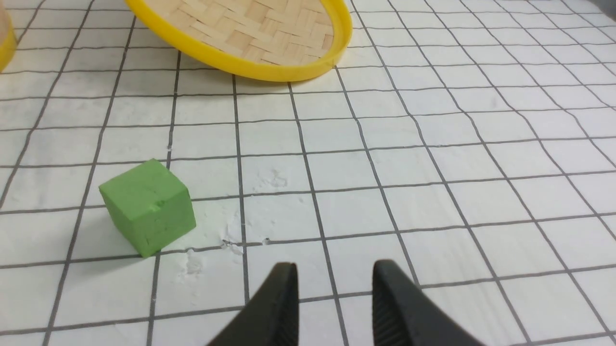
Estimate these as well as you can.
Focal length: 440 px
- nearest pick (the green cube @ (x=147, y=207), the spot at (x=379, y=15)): the green cube @ (x=147, y=207)
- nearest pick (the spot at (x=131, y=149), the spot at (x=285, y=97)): the spot at (x=131, y=149)
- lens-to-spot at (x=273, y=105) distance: 35.8cm
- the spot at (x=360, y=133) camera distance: 34.2cm
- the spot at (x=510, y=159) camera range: 33.3cm
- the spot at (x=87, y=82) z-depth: 36.1cm
